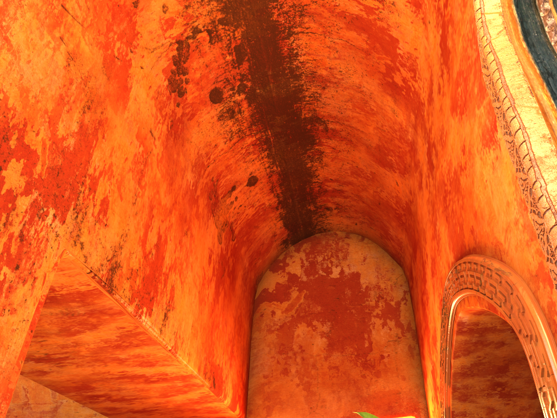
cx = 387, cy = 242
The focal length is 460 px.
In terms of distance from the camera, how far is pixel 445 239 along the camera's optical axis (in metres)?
3.48

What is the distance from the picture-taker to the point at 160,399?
4.19 metres

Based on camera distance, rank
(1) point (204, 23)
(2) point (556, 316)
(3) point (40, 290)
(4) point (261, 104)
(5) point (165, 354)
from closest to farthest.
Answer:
(2) point (556, 316) → (3) point (40, 290) → (5) point (165, 354) → (1) point (204, 23) → (4) point (261, 104)

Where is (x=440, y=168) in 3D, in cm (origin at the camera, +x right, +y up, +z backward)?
(37, 54, -344)

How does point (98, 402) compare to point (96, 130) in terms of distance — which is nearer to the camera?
point (96, 130)

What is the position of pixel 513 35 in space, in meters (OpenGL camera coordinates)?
(0.49, 0.84, -1.88)

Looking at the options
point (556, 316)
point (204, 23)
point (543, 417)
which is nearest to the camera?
point (556, 316)

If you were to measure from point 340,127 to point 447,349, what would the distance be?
2697 mm

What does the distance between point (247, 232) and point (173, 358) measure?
7.29ft

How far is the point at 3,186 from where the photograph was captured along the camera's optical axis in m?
1.85

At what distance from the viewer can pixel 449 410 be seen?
3876mm

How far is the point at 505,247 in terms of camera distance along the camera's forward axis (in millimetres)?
2113

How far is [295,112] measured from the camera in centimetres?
481

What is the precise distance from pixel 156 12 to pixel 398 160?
2.44 metres

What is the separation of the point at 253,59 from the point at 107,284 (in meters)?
2.46

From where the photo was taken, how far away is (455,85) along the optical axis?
9.21ft

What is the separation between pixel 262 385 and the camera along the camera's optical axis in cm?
545

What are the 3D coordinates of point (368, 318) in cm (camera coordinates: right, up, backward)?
(-26, -98, -593)

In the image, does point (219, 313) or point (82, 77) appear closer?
point (82, 77)

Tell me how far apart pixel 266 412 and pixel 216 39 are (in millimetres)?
3888

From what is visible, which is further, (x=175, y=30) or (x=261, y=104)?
(x=261, y=104)

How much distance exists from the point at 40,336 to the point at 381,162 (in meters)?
3.35

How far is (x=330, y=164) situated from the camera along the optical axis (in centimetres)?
552
